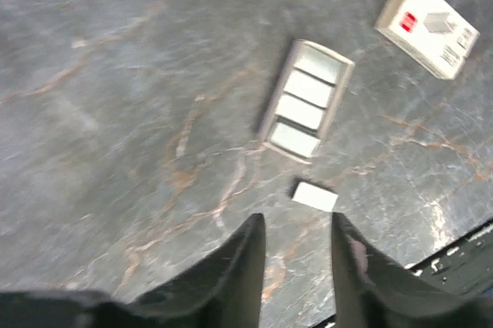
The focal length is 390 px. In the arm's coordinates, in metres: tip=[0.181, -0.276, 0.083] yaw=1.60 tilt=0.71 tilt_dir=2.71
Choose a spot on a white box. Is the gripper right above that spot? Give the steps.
White box: at (419, 22)
Going straight down, the gripper lands at: (251, 177)
Offset right in the picture ≈ 0.090 m
Offset up in the picture ≈ 0.081 m
Picture right, in the arm's axes = (cos(yaw), sin(yaw)) = (cos(1.60), sin(1.60)) = (-0.029, 1.000)
Picture up, in the arm's axes = (-sin(yaw), cos(yaw)) = (-1.000, -0.029)
Move = offset right * picture right + offset up * picture up = 0.090 * (-0.029, 1.000) + 0.081 * (-1.000, -0.029) = (-0.084, 0.088) m
Target = tip + move = (0.181, -0.276) + (-0.084, 0.088) = (0.097, -0.188) m
Distance to move = sqrt((-0.084)^2 + 0.088^2) = 0.122 m
Lined up (within 0.02 m)? 0.122 >= 0.02, so no
